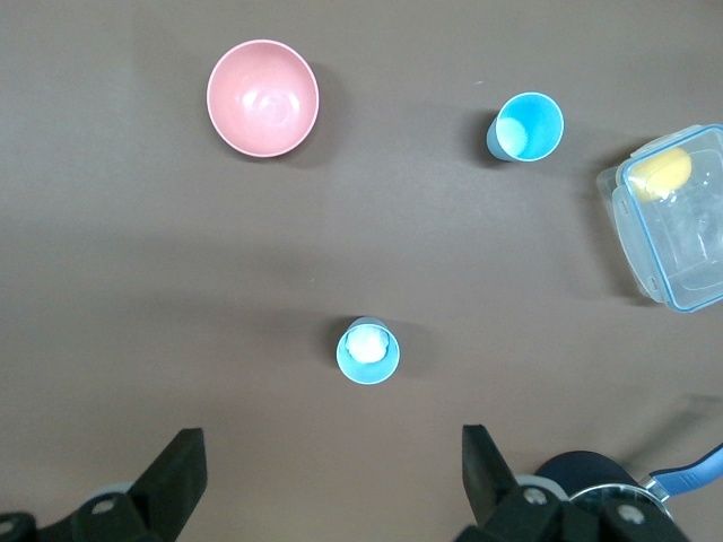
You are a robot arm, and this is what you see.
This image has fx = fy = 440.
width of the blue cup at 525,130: 8.1cm
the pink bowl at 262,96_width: 13.3cm
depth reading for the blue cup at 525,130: 55.5cm
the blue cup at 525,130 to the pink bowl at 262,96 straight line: 33.6cm
